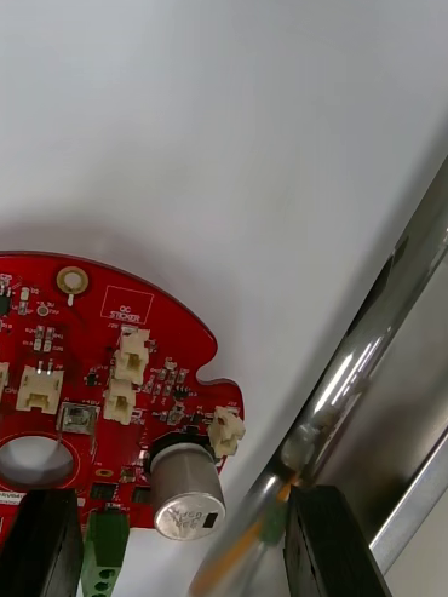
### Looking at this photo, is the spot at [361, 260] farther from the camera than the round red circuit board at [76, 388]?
yes

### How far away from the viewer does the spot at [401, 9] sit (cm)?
10.5cm

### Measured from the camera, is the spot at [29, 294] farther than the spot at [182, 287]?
no

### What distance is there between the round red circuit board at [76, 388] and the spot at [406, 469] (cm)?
7.7cm

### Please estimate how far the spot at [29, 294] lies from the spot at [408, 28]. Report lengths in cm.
10.1cm

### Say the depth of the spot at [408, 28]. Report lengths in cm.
10.7cm

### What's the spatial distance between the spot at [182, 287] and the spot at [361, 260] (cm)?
4.6cm

